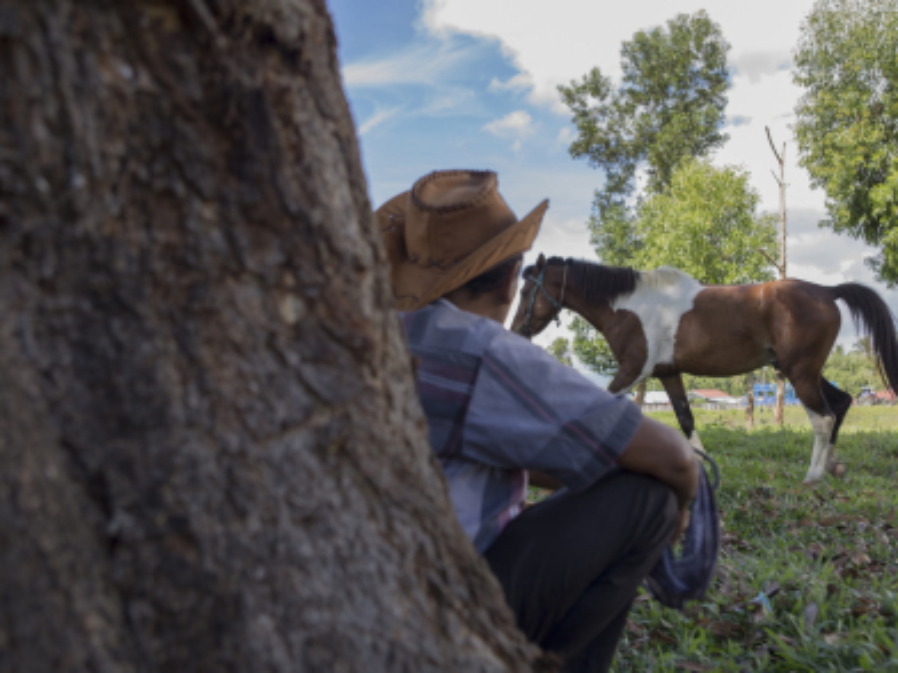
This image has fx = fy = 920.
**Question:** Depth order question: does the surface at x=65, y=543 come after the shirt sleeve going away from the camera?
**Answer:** No

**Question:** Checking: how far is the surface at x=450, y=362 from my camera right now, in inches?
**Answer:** 65.1

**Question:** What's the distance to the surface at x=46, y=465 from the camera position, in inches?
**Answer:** 42.2

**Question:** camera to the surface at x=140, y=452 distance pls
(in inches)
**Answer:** 43.8

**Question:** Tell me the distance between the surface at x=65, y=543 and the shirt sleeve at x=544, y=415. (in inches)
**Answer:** 31.2

